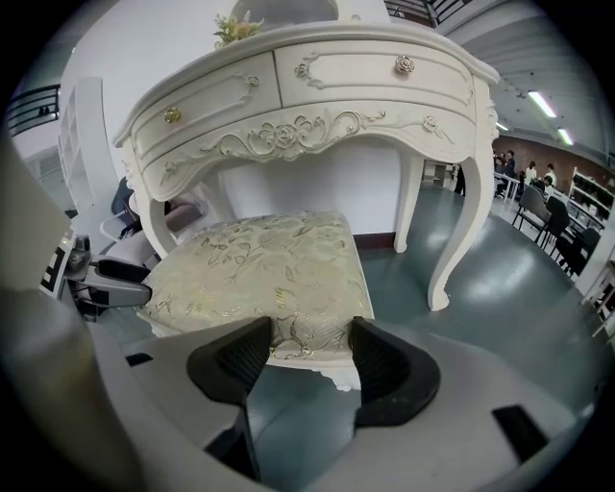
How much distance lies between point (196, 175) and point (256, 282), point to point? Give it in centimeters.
~28.4 centimetres
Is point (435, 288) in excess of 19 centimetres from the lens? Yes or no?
yes
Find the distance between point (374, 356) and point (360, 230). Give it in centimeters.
~77.5 centimetres
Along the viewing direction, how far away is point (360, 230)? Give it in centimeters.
~77.2 centimetres
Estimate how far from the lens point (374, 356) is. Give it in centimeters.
~6.3 centimetres
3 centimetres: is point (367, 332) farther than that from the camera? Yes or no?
yes
